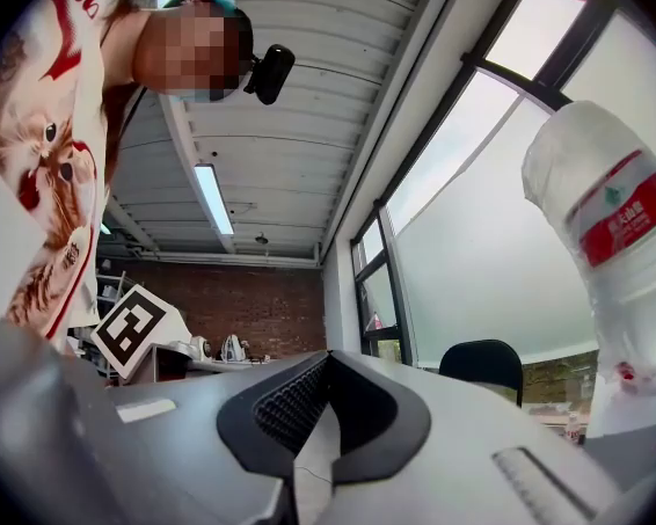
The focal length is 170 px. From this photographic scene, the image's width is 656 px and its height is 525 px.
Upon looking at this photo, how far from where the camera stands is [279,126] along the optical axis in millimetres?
1383

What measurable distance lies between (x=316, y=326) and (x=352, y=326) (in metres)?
1.126

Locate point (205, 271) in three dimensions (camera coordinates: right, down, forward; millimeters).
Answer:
(-2365, 171, 2998)

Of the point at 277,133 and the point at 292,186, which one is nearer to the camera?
the point at 277,133

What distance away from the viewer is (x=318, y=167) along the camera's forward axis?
1.844 metres

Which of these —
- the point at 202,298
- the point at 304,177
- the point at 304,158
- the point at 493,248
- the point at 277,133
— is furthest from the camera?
the point at 202,298

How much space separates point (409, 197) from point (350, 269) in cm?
134.9

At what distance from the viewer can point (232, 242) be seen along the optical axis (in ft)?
10.077

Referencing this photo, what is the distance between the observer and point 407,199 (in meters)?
1.533

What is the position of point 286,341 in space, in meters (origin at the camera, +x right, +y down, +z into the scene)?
(-0.739, 1.401, 2.911)

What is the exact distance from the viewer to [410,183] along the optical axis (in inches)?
57.86

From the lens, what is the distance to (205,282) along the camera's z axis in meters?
2.924

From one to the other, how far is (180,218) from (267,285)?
6.292 ft

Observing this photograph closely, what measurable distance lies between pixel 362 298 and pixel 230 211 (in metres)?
2.291

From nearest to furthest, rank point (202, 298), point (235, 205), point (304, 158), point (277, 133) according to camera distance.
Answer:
point (277, 133) < point (304, 158) < point (235, 205) < point (202, 298)

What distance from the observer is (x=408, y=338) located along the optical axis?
1.326 m

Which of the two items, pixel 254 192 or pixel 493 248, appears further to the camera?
pixel 254 192

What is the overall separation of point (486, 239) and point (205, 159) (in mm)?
2581

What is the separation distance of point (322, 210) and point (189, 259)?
2.652 metres

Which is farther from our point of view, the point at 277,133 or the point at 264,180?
the point at 264,180

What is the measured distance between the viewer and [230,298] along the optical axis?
294.2cm

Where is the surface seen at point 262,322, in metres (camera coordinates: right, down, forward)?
(-1.176, 1.074, 2.932)

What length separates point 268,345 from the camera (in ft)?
9.174
